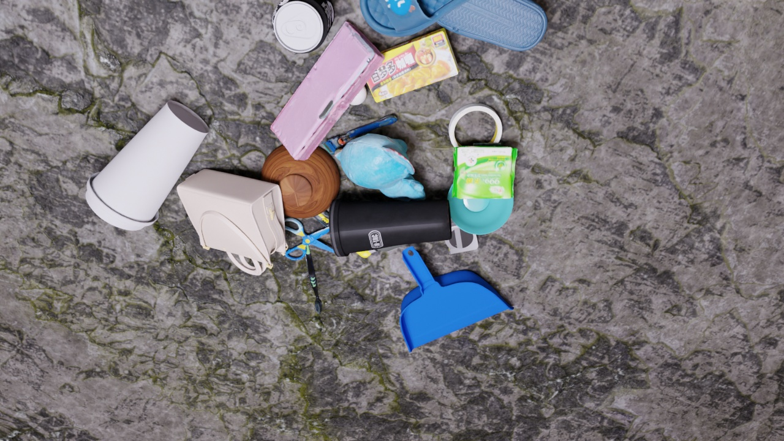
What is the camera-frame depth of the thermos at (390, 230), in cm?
100.7
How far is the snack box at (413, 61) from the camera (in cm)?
93.4
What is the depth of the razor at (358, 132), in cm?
100.8
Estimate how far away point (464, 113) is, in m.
0.99
